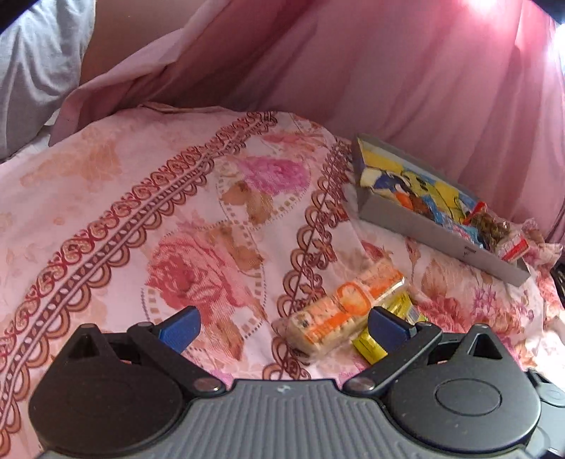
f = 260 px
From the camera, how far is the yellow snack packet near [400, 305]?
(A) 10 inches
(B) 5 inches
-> A
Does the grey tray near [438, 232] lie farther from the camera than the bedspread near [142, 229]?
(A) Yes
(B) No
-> A
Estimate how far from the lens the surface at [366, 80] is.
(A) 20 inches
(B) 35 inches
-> A
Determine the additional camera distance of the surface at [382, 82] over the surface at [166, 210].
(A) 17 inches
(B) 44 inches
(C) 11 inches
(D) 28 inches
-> C
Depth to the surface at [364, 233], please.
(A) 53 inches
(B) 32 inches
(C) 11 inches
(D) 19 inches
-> C
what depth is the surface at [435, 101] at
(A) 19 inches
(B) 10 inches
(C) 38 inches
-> A
